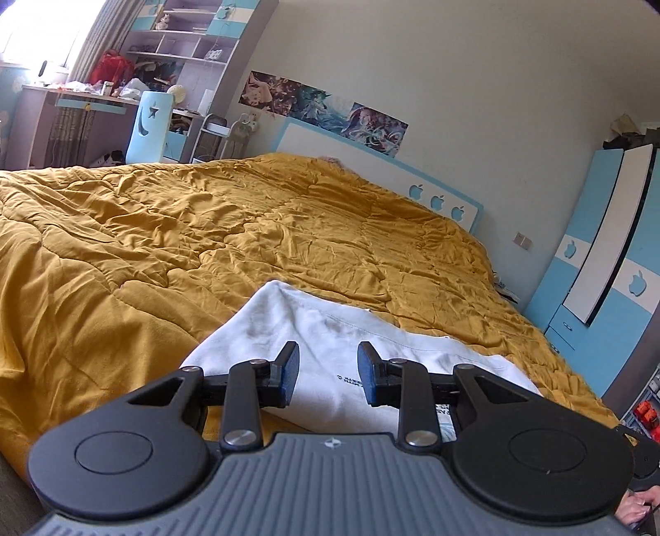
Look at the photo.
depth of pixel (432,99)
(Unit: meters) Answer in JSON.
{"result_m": 1.85}
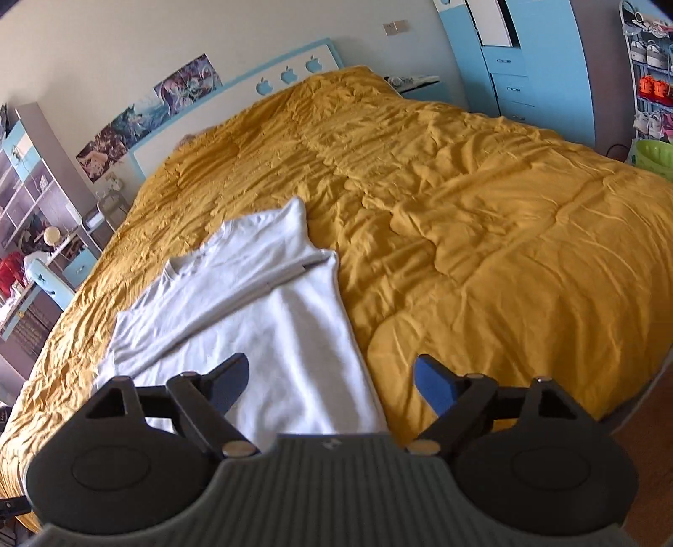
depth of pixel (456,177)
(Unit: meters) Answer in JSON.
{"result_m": 0.40}
